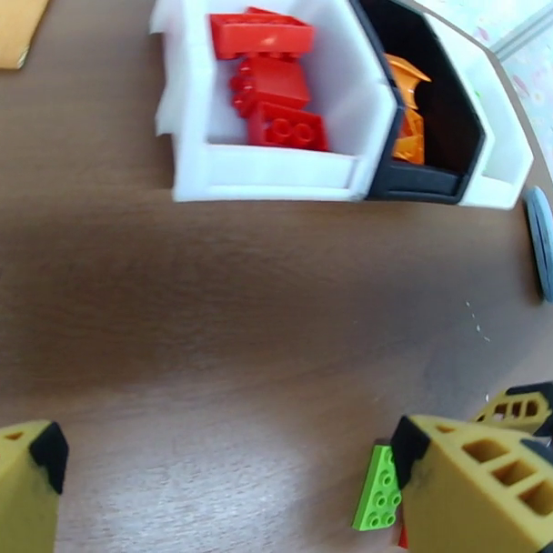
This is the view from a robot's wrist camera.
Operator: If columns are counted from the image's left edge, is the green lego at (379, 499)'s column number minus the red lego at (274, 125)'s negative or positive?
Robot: positive
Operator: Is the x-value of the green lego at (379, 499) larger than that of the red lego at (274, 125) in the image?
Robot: yes
